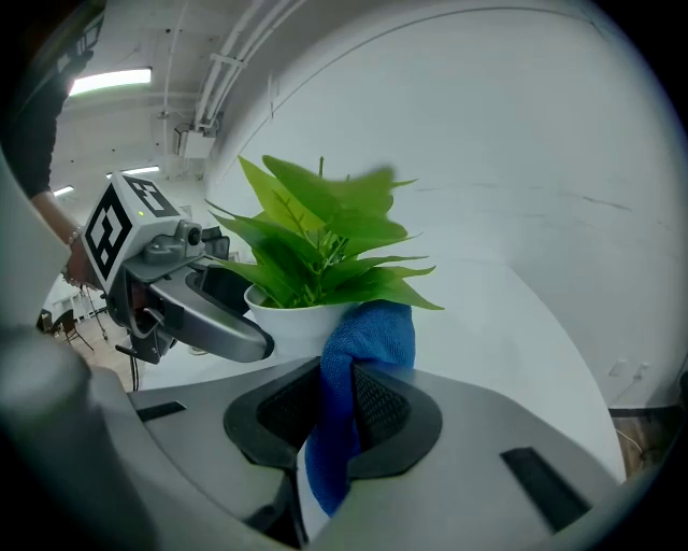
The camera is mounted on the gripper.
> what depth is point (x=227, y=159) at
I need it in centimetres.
202.0
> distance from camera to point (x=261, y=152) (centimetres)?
132.9
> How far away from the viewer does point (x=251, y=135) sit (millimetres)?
1405
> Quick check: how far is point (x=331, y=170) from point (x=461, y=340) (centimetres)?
113.4
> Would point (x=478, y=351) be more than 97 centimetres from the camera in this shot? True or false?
False.
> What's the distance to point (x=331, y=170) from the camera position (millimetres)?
884
